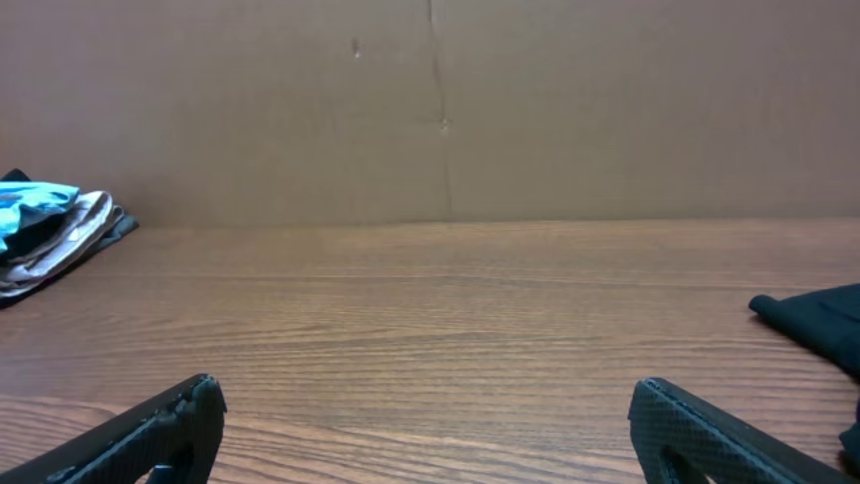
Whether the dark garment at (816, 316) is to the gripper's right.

yes

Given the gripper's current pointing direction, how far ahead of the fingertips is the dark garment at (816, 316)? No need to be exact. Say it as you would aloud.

two hundred twenty-seven millimetres

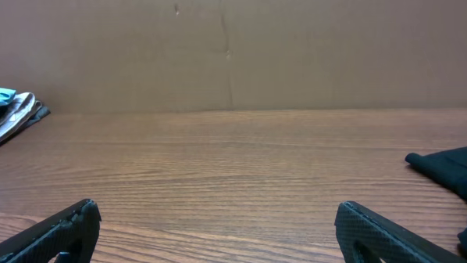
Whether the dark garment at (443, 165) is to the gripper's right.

yes

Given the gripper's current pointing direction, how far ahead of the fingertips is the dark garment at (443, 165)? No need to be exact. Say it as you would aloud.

two hundred twenty-six millimetres

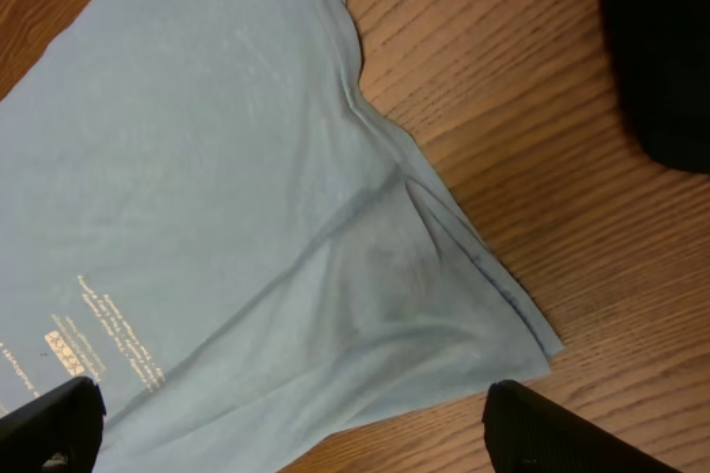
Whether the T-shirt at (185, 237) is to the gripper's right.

no

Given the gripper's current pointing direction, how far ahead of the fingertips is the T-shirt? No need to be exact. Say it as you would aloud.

one hundred ninety-eight millimetres

